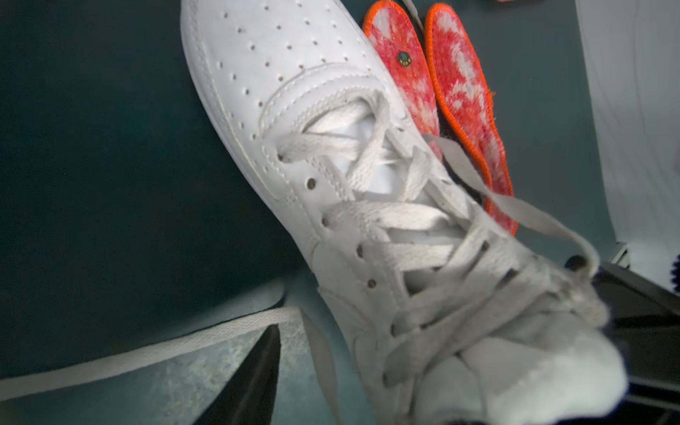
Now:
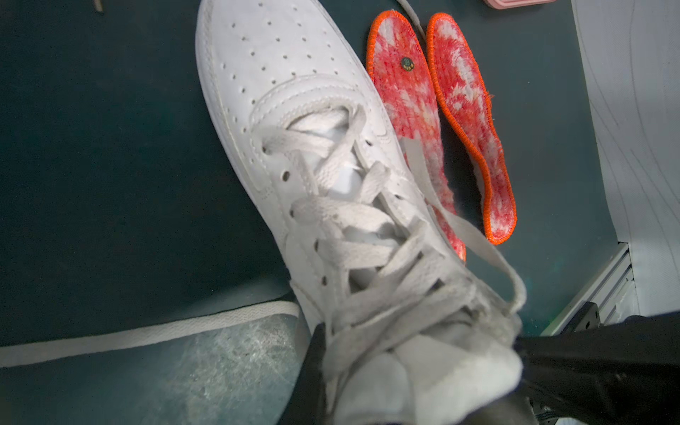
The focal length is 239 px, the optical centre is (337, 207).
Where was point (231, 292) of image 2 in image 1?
[208, 314]
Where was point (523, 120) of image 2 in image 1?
[524, 119]
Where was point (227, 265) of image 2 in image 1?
[203, 284]
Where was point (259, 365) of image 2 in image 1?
hidden
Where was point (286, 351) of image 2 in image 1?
hidden
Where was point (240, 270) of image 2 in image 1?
[218, 289]
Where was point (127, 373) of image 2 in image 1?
[84, 412]
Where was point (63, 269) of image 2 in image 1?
[2, 297]
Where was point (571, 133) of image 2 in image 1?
[572, 132]
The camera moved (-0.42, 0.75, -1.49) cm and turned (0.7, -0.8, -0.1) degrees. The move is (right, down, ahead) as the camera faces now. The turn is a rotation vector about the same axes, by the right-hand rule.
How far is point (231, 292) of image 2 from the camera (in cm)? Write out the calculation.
In image 1: (208, 314)
Lens distortion: small
Corrected for the turn = (208, 314) rotated by (-0.7, 0.8, 0.1) degrees = (211, 316)
Shift in y = 316 - 292 = 24 px
Pixels from centre = 316 - 207 = 109 px
Depth = (focal length * move down - pixels from centre * move ahead) / shift = (239 * 0.75 - 109 * (-1.49)) / 24 = (179.25 - (-162.41)) / 24 = 341.66 / 24 = 14.2 cm
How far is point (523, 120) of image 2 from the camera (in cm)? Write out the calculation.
In image 1: (524, 119)
Lens distortion: small
Corrected for the turn = (524, 119) rotated by (-0.7, 0.8, 0.1) degrees = (529, 122)
Shift in x = 529 - 523 = 6 px, too small to triangulate
Depth by eye: about 30.5 cm
